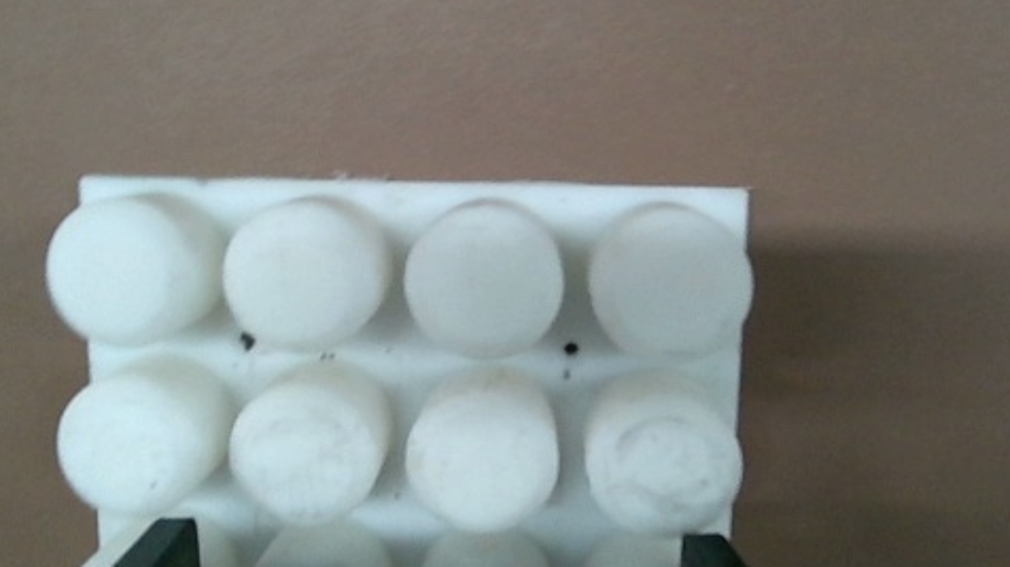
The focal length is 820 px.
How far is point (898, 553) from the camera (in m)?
0.165
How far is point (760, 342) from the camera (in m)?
0.162
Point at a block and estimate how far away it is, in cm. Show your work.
Pixel: (438, 408)
Edge pixels: (60, 462), (741, 468)
Size in pixels = sqrt((741 - 60)^2 + (468 - 462)^2) = 681 px
Real size ≈ 11.4 cm
Distance from the camera = focal length * real size / size in pixels = 820 * 11.4 / 681 = 13.7 cm
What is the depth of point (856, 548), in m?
0.166
